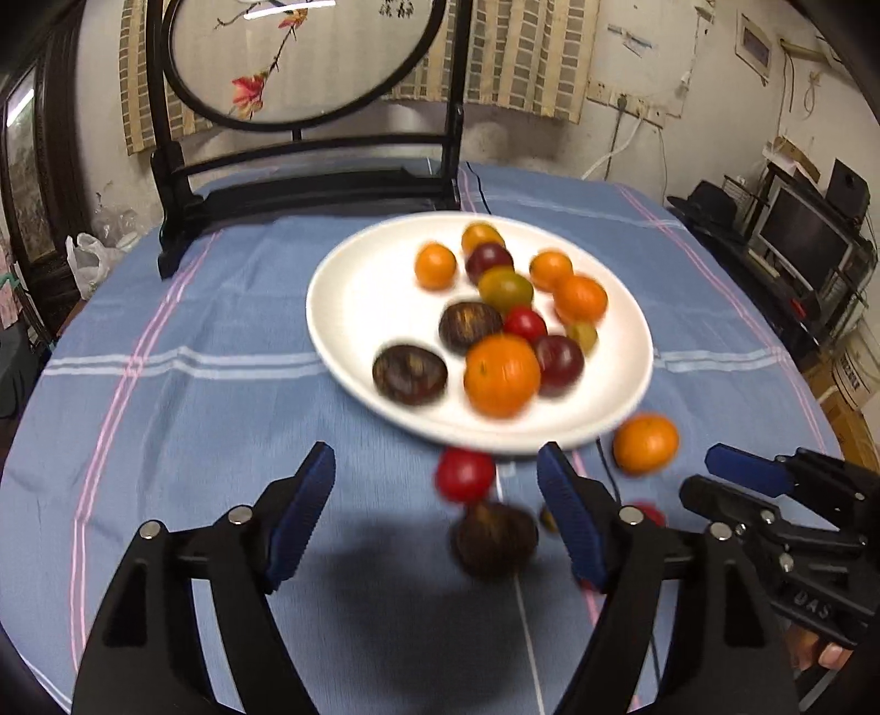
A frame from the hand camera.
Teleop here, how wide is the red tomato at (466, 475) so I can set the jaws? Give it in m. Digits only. 0.028
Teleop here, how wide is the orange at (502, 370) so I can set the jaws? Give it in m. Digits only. 0.041
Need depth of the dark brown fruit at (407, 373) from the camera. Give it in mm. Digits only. 183
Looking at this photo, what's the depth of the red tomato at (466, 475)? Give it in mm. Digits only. 152
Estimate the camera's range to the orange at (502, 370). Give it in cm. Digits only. 17.1
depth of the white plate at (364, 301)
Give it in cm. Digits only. 25.3
